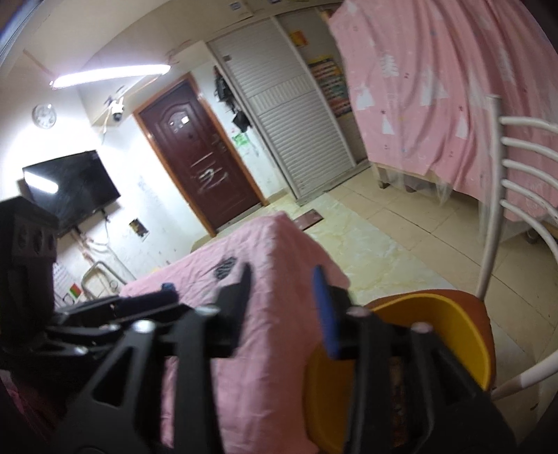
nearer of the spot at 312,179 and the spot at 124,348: the spot at 124,348
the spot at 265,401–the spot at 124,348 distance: 0.14 m
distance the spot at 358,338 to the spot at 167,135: 2.92 m
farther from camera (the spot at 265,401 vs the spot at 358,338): the spot at 265,401
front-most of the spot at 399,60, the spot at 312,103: the spot at 399,60
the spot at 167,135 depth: 2.31 m
